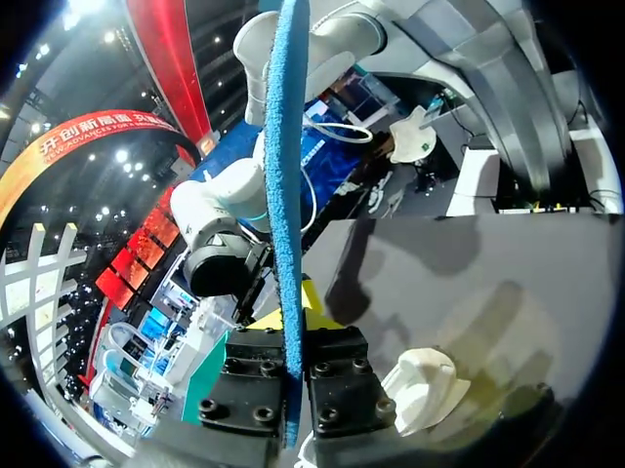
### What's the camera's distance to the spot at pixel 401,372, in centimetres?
18.0 centimetres.

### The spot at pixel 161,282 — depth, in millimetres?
5268 millimetres.

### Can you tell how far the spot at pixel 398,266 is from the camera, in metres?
0.427 metres.

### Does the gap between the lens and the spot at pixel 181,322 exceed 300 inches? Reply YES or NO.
NO.

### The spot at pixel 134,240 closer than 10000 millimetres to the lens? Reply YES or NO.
YES.

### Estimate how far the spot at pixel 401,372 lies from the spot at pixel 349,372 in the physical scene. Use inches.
7.2 inches.

